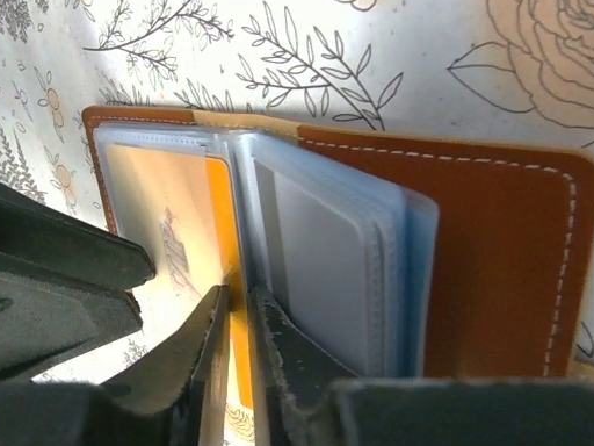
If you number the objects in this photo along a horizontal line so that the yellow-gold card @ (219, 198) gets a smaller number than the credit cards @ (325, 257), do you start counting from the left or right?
left

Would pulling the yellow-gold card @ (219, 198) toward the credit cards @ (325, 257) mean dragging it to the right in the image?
yes

